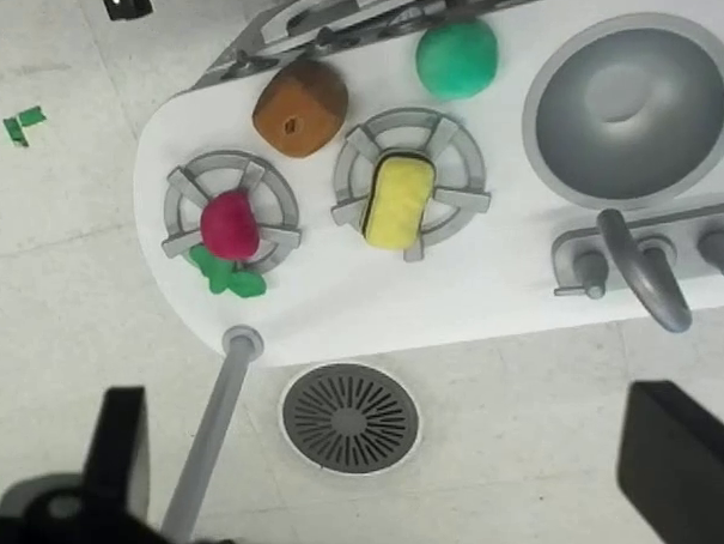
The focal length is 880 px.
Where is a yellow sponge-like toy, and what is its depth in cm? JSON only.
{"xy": [397, 203], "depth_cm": 75.8}
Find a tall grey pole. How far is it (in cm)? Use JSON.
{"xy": [211, 431], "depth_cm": 83.6}
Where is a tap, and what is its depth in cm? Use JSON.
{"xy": [645, 271], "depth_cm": 62.0}
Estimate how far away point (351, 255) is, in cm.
86.3
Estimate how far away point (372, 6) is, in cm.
84.7
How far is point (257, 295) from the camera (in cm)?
86.7
